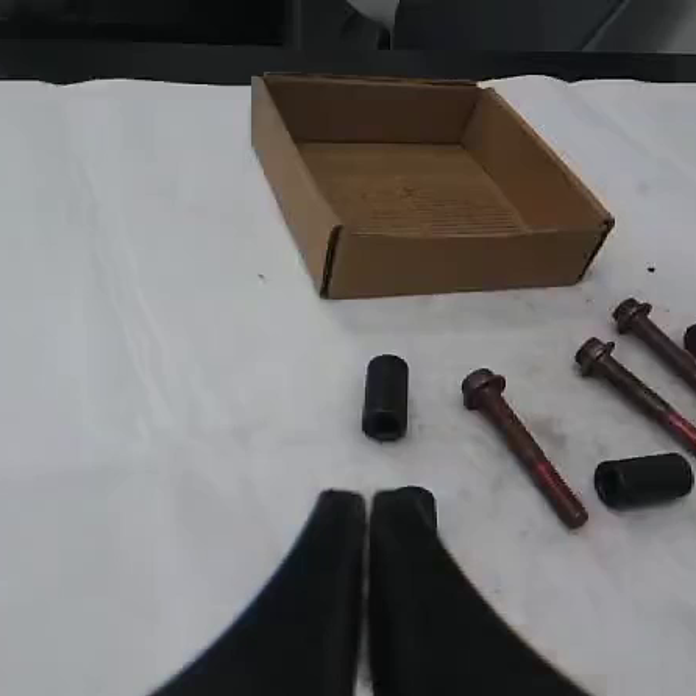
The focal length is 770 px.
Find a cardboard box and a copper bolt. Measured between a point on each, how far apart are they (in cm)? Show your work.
Cardboard box: pixel (414, 186), depth ≈ 45.5 cm
Copper bolt: pixel (632, 312), depth ≈ 37.9 cm
Difference across the image ≈ 12.8 cm
Depth difference = 45.5 − 37.9 = 7.6 cm
Total distance = √(difference across the image² + depth difference²) = √(12.8² + 7.6²) = 14.9 cm
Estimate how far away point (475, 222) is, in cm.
43.6
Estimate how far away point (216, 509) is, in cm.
26.0
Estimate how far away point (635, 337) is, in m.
0.384
